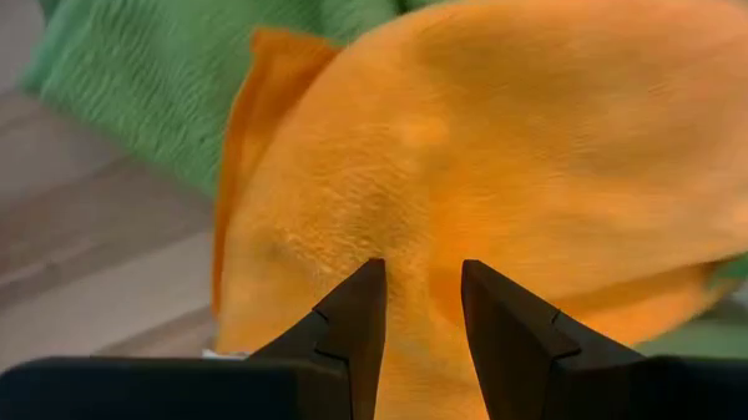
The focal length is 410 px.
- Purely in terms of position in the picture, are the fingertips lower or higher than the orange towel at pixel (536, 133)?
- Lower.
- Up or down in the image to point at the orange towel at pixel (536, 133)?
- Up.
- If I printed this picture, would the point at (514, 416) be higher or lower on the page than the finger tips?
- Lower.
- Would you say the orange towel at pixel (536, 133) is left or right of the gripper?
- Right.
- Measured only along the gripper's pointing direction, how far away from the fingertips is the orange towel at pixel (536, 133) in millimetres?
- Roughly 14 mm.
